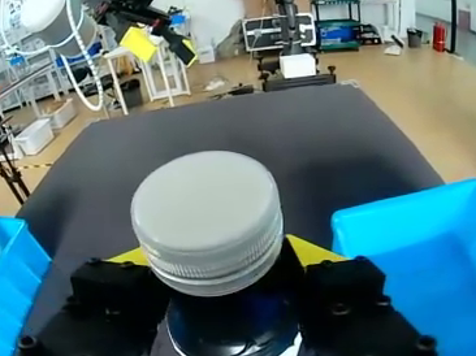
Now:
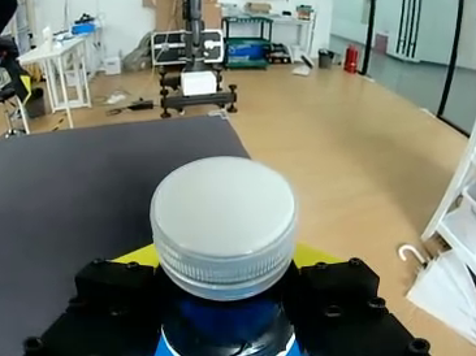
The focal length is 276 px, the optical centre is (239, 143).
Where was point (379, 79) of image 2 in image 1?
[467, 57]
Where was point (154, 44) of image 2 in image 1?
[246, 31]
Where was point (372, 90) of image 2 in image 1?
[461, 68]
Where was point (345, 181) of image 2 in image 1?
[444, 159]
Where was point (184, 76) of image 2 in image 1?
[283, 59]
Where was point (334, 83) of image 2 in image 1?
[425, 63]
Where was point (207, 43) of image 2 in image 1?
[301, 26]
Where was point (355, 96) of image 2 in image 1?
[446, 76]
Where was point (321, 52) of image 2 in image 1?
[410, 31]
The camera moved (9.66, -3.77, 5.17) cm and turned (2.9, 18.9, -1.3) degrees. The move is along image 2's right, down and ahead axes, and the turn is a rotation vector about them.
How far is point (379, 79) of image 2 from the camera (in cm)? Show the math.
Same point in image 1: (467, 57)
Lens distortion: too large to triangulate
Estimated depth ≈ 373.6 cm
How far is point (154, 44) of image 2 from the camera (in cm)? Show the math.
Same point in image 1: (246, 31)
Lens distortion: too large to triangulate
Estimated depth ≈ 324.3 cm
